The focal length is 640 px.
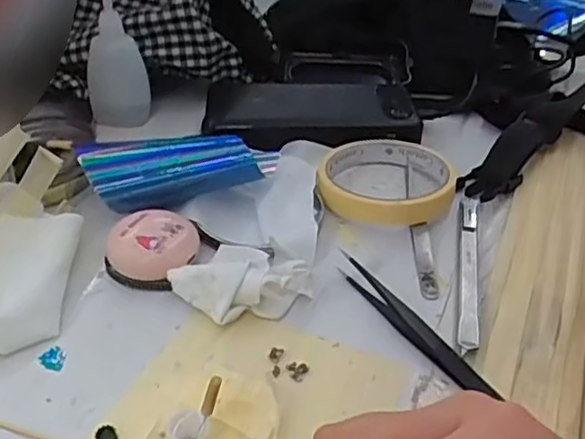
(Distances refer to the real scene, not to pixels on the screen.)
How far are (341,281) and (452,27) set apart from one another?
32.3 centimetres

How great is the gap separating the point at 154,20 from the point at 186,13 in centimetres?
2.5

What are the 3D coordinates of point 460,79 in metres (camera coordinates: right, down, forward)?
(0.157, -0.131, 0.595)

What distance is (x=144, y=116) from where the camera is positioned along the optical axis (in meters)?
0.490

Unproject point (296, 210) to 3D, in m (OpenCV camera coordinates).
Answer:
(0.002, -0.005, 0.390)

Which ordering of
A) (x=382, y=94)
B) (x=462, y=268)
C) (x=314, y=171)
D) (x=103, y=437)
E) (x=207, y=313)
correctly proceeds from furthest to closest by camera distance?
(x=382, y=94)
(x=314, y=171)
(x=462, y=268)
(x=207, y=313)
(x=103, y=437)

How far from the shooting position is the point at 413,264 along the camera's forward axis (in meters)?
0.365

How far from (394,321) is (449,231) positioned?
9.4 cm

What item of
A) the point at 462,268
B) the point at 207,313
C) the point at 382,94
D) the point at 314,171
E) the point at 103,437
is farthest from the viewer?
the point at 382,94

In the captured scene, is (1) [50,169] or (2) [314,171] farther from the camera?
(2) [314,171]

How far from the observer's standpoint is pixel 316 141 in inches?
17.97

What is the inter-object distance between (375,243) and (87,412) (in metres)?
0.183

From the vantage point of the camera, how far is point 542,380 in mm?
302

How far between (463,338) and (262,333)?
100 mm

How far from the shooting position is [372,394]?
298mm

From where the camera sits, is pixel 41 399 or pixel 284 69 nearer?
pixel 41 399

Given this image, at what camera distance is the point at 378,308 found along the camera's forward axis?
0.339 meters

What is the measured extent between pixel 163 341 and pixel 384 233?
5.76 inches

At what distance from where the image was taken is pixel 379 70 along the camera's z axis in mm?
561

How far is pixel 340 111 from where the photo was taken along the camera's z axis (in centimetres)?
46.0

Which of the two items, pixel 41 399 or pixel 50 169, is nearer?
pixel 41 399

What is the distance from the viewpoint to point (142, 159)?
1.228ft

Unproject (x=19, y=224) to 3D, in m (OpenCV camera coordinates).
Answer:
(-0.146, 0.003, 0.346)
